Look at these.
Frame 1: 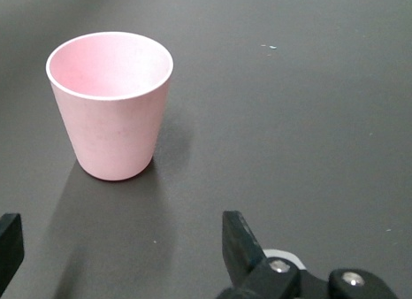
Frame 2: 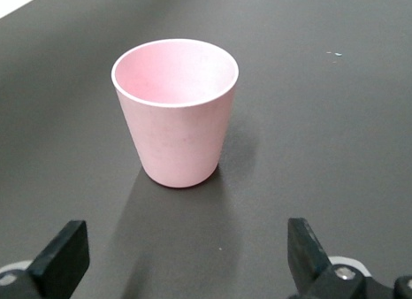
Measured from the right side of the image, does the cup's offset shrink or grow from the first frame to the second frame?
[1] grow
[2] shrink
[2]
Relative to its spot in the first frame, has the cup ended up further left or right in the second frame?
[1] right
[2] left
[1]
